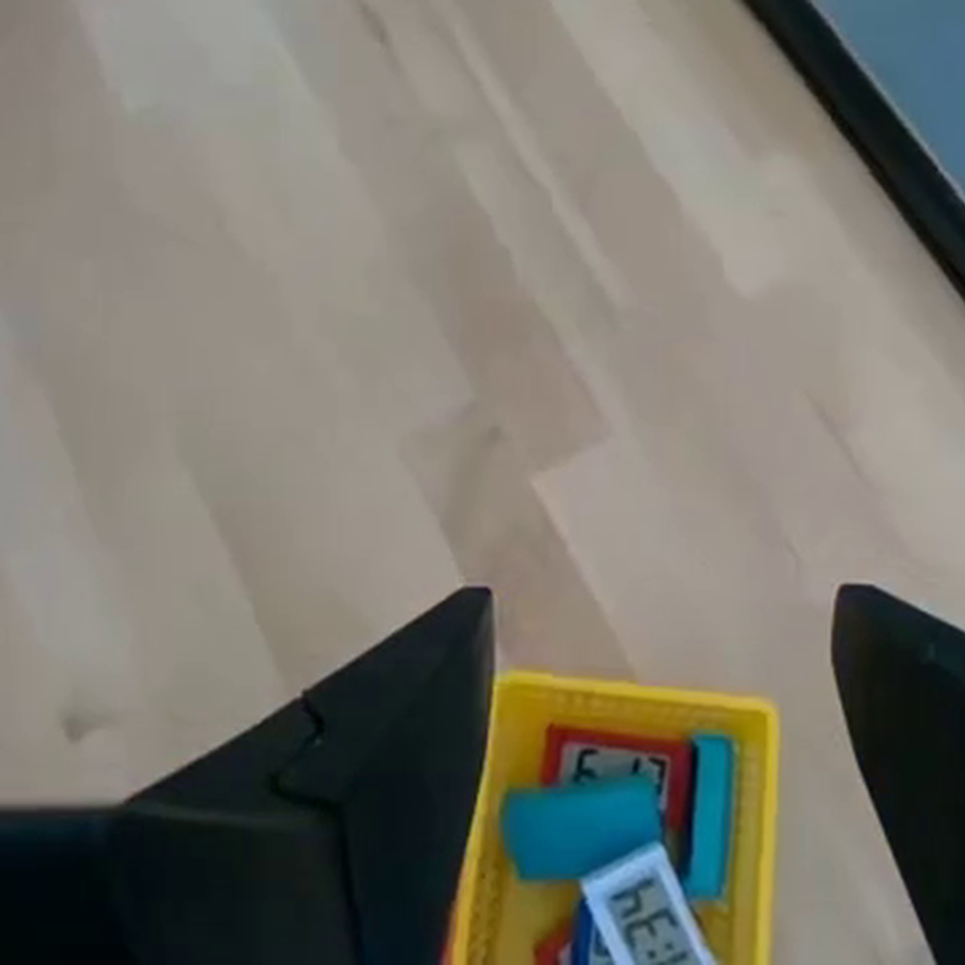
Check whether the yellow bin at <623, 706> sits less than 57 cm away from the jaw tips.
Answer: Yes.
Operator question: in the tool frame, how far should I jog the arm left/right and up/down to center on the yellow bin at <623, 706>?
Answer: Right: 0.2 cm / down: 15.0 cm.
